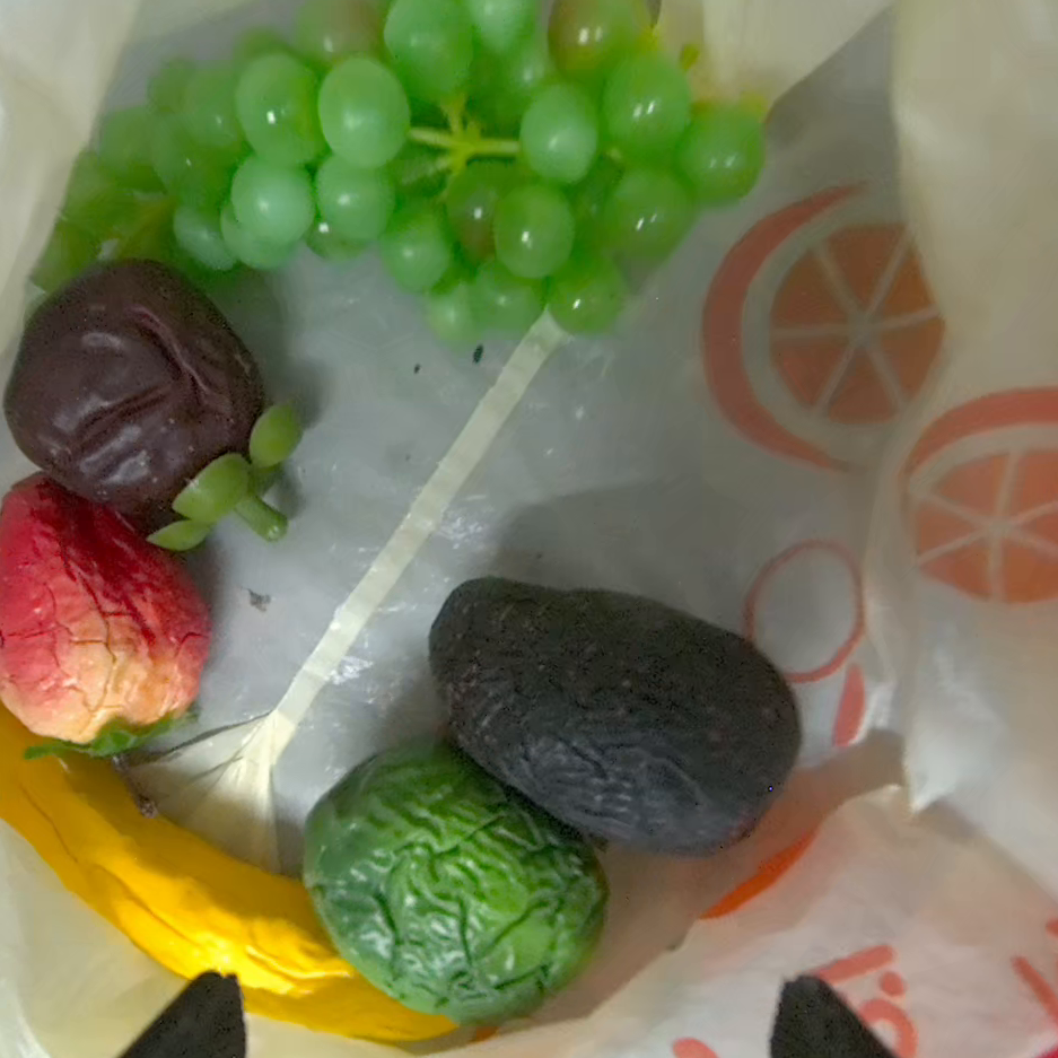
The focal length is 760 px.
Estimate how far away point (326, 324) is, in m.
0.217
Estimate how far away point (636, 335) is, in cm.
20.1
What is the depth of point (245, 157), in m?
0.173
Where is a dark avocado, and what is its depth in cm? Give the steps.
Position in the image: (629, 713)
Edge pixels: (431, 643), (784, 781)
Size in the image = sqrt((784 - 431)^2 + (781 - 643)^2) = 379 px
Actual size ≈ 8.1 cm
Depth = focal length * actual size / size in the image = 760 * 8.1 / 379 = 16.2 cm
